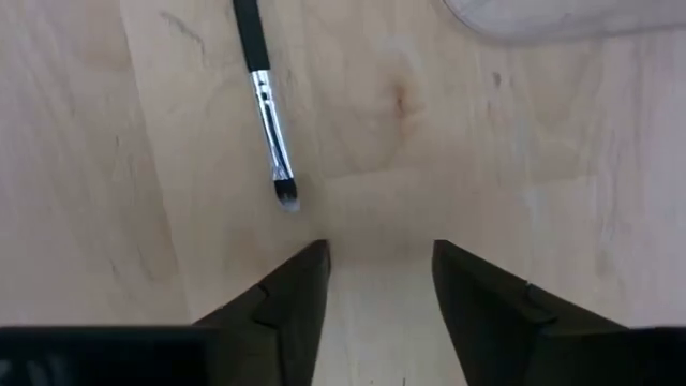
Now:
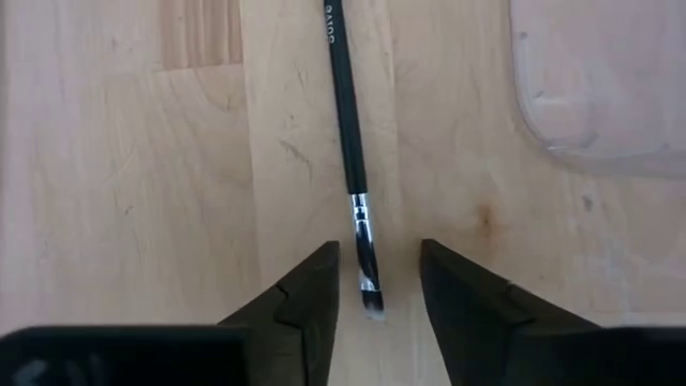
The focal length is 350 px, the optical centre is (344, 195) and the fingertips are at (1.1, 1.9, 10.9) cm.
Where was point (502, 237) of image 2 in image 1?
[416, 117]
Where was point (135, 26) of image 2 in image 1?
out of view
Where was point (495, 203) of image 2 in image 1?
[409, 82]
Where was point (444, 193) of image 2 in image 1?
[356, 74]
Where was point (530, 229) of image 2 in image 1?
[444, 110]
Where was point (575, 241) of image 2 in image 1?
[486, 119]
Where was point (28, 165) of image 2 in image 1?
out of view
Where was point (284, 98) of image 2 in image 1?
out of view
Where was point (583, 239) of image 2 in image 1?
[493, 117]
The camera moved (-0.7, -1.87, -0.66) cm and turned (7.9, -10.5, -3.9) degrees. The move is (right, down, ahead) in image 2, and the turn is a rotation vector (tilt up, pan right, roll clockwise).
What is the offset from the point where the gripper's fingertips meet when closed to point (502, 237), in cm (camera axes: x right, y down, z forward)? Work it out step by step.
Match in image 1: (416, 117)
Lens distortion: small
With the camera's turn undone = (416, 117) rotated by (-7.9, 10.5, 3.9) degrees = (488, 171)
Parallax in y = 171 - 237 = -66 px
Pixels from centre = 171 - 195 = -24 px
Depth = (focal length * move down - pixels from centre * move ahead) / parallax = (350 * (-1.87) - (-24) * (-0.66)) / (-66) = (-654.5 - 15.84) / (-66) = -670.34 / (-66) = 10.2 cm
Right of the camera = (x - centre x) * depth / focal length = (502 - 344) * 10.2 / 350 = 4.6 cm
Down from the camera = (y - centre y) * depth / focal length = (237 - 195) * 10.2 / 350 = 1.2 cm
From the fingertips = (right, down, depth) - fingertips = (4.6, 1.2, 10.2) - (1.1, 1.9, 10.9) = (3.5, -0.7, -0.7) cm
Between the fingers? maybe
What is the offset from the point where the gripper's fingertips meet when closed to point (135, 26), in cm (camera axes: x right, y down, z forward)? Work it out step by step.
Match in image 1: out of view, so can't triangulate
Depth: about 10.6 cm
Right of the camera = (x - centre x) * depth / focal length = (135 - 344) * 10.6 / 350 = -6.3 cm
Down from the camera = (y - centre y) * depth / focal length = (26 - 195) * 10.6 / 350 = -5.1 cm
From the fingertips = (right, down, depth) - fingertips = (-6.3, -5.1, 10.6) - (1.1, 1.9, 10.9) = (-7.4, -7.0, -0.3) cm
Between the fingers? no
